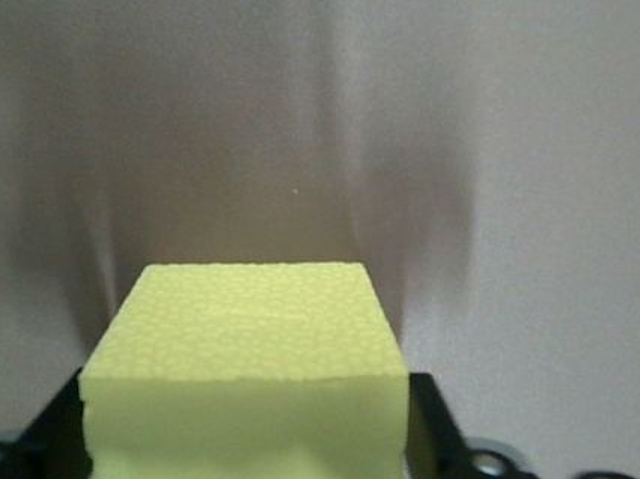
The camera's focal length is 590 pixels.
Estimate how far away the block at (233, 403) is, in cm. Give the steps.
Real size ~ 5.9 cm
Endpoints: (85, 403), (407, 403)
Size in pixels = 407 - 85 = 322 px
Depth = focal length * real size / size in pixels = 590 * 5.9 / 322 = 10.8 cm
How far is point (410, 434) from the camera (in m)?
0.143
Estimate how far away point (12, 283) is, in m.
0.160
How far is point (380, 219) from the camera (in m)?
0.159
